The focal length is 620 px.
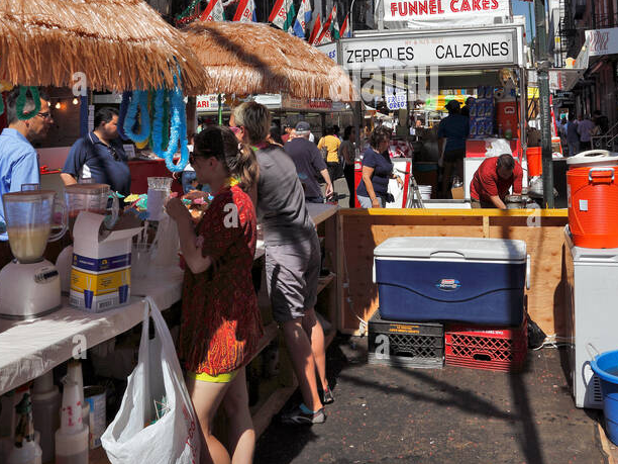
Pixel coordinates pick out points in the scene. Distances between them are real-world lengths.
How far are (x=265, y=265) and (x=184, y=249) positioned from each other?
1428 mm

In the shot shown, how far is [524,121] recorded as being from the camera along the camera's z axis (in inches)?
458

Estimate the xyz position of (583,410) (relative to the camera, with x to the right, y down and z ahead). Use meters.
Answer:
(2.03, 1.30, 4.64)

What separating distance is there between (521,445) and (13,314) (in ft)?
10.2

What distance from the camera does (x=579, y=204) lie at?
14.8 ft

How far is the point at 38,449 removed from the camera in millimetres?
2824

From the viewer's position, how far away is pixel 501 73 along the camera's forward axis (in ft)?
37.7

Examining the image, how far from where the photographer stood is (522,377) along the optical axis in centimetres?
523

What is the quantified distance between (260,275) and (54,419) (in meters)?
2.08

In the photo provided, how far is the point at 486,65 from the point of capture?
756 cm

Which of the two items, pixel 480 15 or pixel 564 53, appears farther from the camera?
pixel 564 53

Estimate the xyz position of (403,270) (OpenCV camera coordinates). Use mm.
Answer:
(822, 310, 5376)

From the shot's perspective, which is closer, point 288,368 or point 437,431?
point 437,431

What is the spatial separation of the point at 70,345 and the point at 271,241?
182 centimetres

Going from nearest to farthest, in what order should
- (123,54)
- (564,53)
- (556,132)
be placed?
1. (123,54)
2. (556,132)
3. (564,53)

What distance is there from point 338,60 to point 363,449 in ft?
17.6

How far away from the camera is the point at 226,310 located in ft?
11.5

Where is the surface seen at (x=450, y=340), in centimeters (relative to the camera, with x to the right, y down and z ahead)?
(123, 90, 544)

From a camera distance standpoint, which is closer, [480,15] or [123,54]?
[123,54]

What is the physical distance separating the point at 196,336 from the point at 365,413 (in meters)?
1.84

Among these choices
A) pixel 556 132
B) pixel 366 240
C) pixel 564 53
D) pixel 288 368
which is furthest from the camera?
pixel 564 53

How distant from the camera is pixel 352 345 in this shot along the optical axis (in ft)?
20.6

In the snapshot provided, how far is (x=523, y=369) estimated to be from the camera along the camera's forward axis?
536 centimetres
